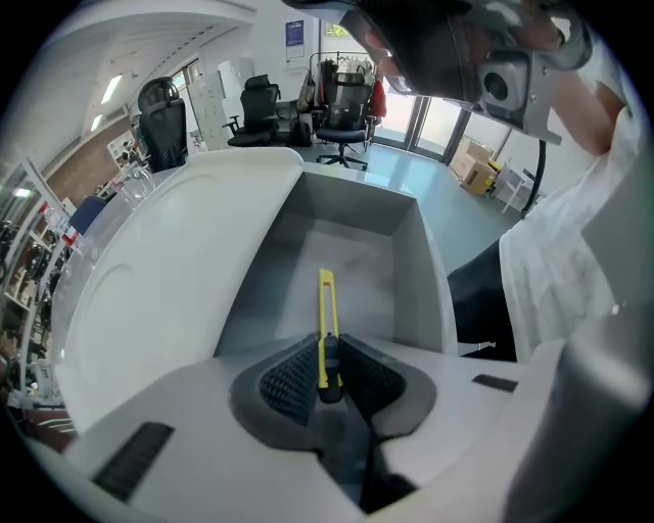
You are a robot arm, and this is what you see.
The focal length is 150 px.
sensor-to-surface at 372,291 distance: 13 cm
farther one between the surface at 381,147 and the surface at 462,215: the surface at 381,147
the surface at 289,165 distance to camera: 12 cm
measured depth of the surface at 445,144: 182 cm
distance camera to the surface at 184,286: 6 cm
